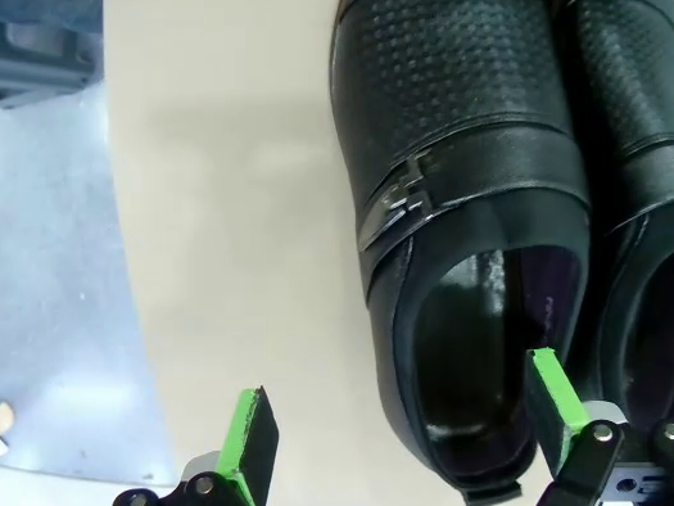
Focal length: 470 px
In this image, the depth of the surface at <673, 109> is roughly 14.5 cm.
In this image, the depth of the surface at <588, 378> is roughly 17.5 cm.
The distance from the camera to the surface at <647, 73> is 15.0 cm.
